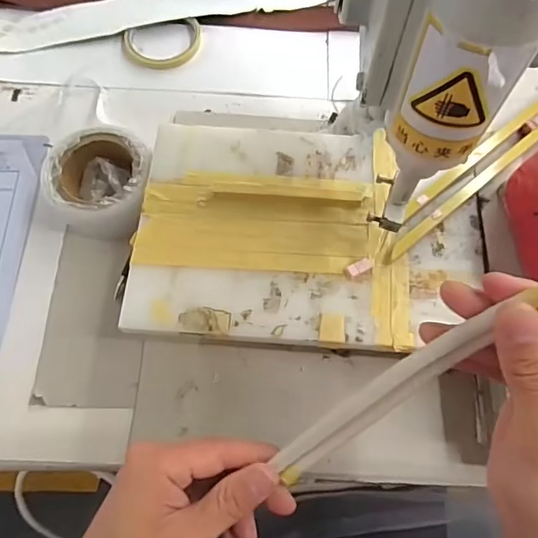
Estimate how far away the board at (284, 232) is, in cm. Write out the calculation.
Endpoints: (130, 262), (408, 262)
Actual size ~ 24.4 cm
Apparent size = 408 - 130 = 278 px
Focal length ~ 500 px
Distance from the camera = focal length * actual size / apparent size = 500 * 24.4 / 278 = 43.9 cm
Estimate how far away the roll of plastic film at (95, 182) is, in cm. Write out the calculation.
Endpoints: (98, 126), (98, 238)
Actual size ~ 11.0 cm
Apparent size = 238 - 126 = 112 px
Distance from the camera = focal length * actual size / apparent size = 500 * 11.0 / 112 = 49.1 cm
